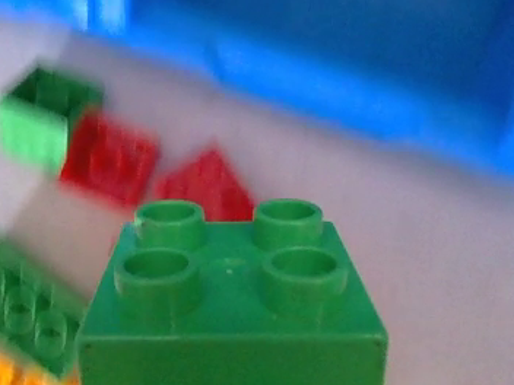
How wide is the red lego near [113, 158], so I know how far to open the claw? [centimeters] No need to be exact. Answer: 3 cm
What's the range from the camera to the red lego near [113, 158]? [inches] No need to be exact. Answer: 9 in
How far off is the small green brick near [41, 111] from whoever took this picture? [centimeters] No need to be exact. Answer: 23 cm
